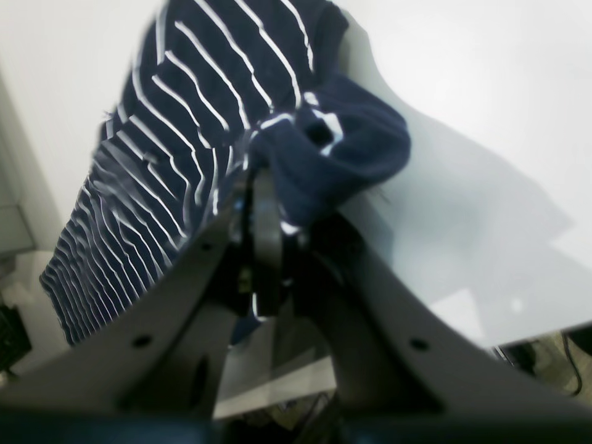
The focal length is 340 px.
Distance of the surface at (75, 189) from the lens, in centimeters?
50.6 cm.
Compare the surface at (7, 142) with the surface at (534, 181): which one is closer to the camera?
The surface at (534, 181).
Does the surface at (570, 119) lie beyond 14 cm of the camera?
Yep.
